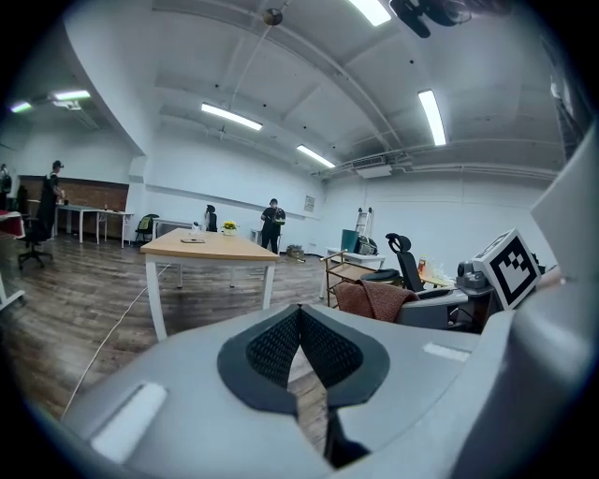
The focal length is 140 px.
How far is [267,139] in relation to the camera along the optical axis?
11.050 feet

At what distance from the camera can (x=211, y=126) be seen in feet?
8.283

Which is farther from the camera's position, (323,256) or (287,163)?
(323,256)

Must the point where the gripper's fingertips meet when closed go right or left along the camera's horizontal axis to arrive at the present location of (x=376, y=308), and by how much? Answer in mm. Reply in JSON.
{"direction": "right", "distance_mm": 84}

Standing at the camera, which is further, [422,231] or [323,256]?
[323,256]

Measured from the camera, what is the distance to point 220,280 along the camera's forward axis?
1962 mm

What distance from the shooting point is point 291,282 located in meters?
2.458

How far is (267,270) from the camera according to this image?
0.923 metres

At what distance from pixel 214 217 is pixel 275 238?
5.166 feet

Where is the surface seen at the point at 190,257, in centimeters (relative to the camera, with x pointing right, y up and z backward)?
(-55.3, -10.7, -61.8)

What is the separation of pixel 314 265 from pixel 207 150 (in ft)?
14.053

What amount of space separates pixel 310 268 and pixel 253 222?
213.5cm

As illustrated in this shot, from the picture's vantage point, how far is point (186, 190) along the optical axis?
2.827 m

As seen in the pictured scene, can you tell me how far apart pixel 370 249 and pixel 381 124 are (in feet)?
9.074

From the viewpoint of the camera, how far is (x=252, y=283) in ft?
6.916

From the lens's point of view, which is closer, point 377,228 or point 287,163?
point 377,228

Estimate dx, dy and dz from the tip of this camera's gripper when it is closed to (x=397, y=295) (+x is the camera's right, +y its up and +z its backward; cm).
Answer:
(11.7, -2.1, -4.1)

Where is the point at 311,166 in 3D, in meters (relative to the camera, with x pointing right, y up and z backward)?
(0.416, 2.296, -4.338)

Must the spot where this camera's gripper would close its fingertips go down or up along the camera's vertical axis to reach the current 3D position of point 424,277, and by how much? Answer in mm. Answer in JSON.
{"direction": "down", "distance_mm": 341}

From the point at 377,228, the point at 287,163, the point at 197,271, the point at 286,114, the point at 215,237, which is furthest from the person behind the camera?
the point at 287,163

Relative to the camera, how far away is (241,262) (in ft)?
2.626

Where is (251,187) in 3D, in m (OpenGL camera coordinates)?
(-1.338, 1.405, -3.781)

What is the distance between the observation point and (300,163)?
4115mm

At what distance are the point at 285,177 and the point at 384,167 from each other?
288.8 centimetres

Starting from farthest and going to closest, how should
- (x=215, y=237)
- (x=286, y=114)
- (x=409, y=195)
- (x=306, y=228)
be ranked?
(x=306, y=228) > (x=409, y=195) > (x=286, y=114) > (x=215, y=237)

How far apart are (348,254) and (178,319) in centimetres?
191.9

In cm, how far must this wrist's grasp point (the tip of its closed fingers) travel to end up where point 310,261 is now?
439.4
